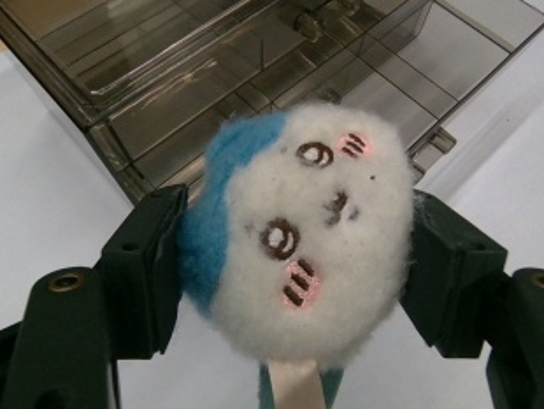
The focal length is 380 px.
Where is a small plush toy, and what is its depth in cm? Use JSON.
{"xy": [295, 229], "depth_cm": 6.9}
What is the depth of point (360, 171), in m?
0.072
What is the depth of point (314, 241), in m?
0.068
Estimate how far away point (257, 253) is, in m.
0.069
